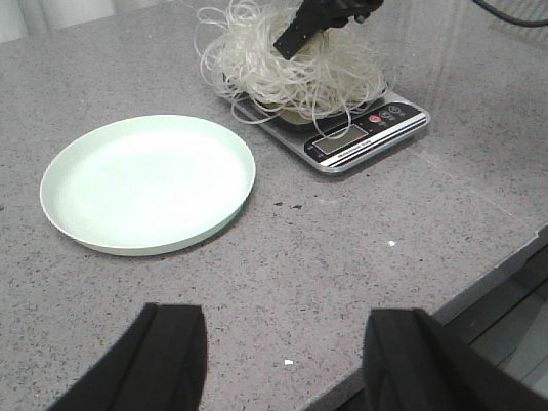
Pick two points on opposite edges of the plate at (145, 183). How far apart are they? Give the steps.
Physical span ≈ 17.8 cm
Edge pixels: (41, 204), (255, 168)
Span in pixels = sqrt((255 - 41)^2 + (204 - 168)^2) = 217 px
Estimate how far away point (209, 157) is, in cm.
48.4
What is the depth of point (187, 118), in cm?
50.1
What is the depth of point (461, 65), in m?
0.637
